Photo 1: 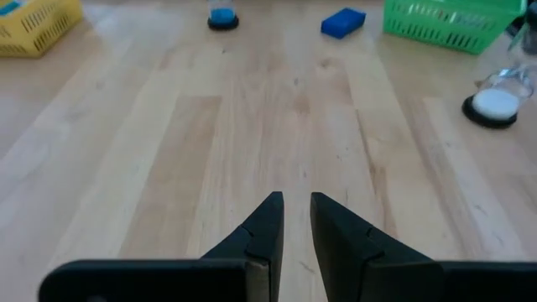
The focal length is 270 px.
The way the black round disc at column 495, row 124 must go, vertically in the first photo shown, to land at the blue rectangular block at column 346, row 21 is up.
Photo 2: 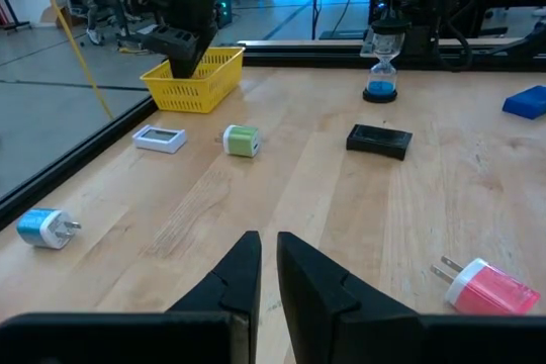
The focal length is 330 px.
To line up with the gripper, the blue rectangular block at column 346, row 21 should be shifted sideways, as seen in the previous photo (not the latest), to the left.
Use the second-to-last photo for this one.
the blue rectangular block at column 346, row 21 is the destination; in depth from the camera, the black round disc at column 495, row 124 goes farther
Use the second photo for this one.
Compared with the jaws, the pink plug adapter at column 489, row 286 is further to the right in the image.
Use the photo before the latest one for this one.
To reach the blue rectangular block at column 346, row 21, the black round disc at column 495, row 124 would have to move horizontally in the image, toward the left.
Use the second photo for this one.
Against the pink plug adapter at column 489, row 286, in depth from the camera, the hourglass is farther.
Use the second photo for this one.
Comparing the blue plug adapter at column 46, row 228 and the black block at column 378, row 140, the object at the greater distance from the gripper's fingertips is the black block.
